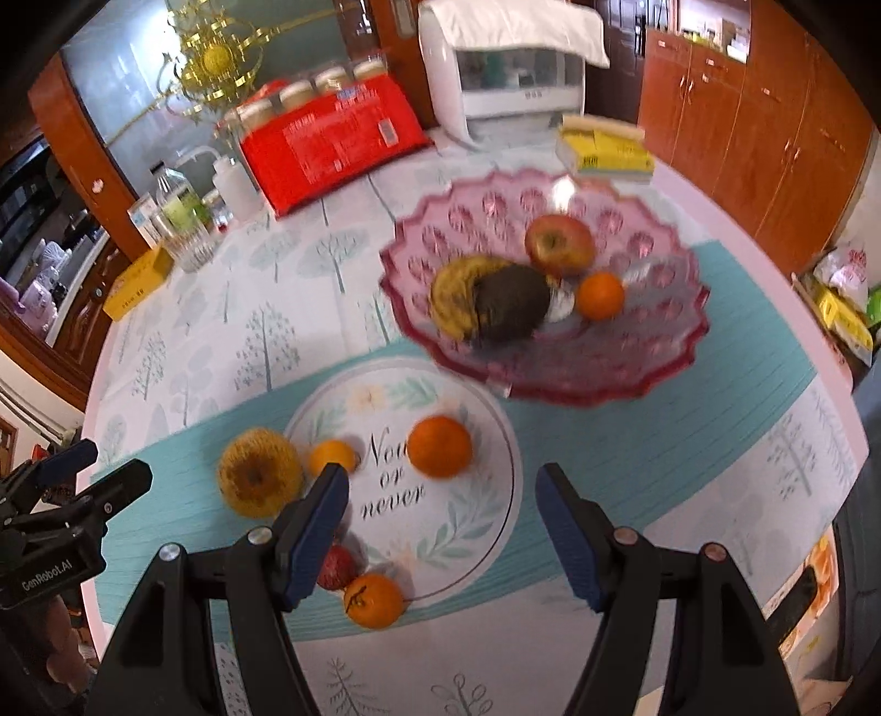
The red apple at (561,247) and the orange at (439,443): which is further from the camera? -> the red apple
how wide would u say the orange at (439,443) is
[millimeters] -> about 44 mm
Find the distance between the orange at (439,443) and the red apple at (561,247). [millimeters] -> about 198 mm
